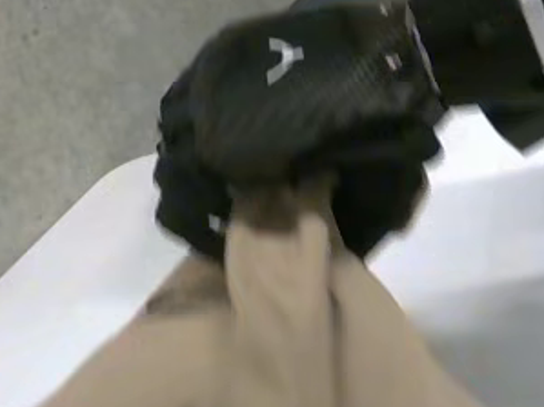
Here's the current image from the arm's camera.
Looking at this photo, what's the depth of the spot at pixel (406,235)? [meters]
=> 0.504 meters
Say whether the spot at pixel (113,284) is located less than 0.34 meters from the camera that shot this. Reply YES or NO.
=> NO
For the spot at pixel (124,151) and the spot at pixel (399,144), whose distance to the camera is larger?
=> the spot at pixel (124,151)
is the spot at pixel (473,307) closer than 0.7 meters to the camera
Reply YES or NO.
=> YES
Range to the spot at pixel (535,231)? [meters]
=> 0.448 meters
